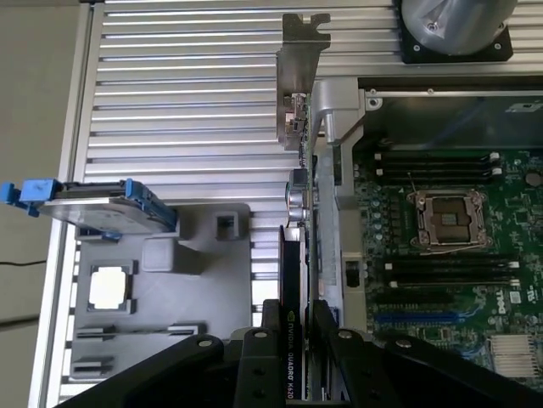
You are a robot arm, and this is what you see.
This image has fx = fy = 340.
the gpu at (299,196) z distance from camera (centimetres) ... 17
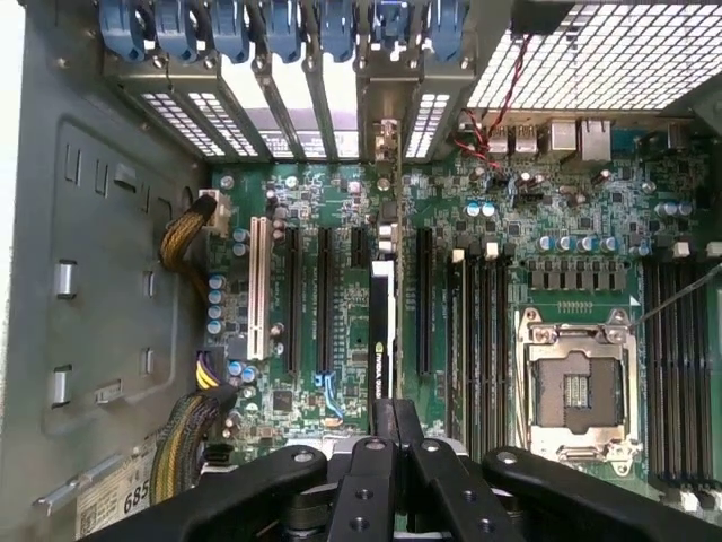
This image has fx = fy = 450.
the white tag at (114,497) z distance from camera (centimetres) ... 20
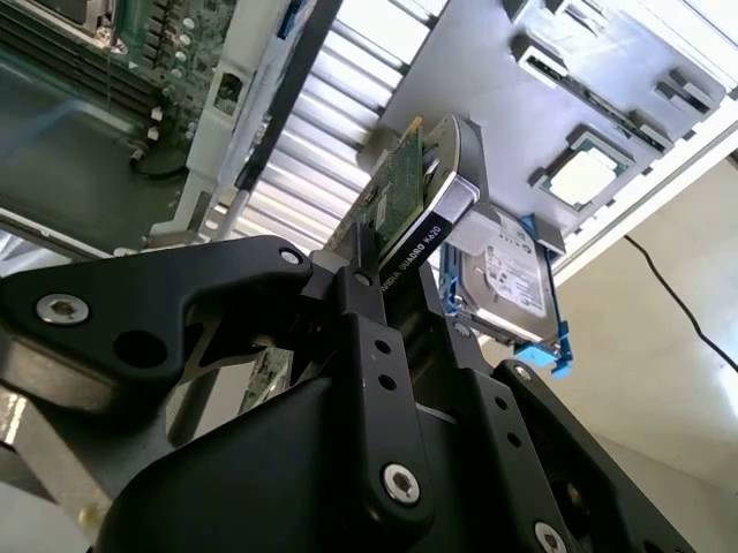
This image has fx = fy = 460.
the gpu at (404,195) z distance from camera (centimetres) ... 14
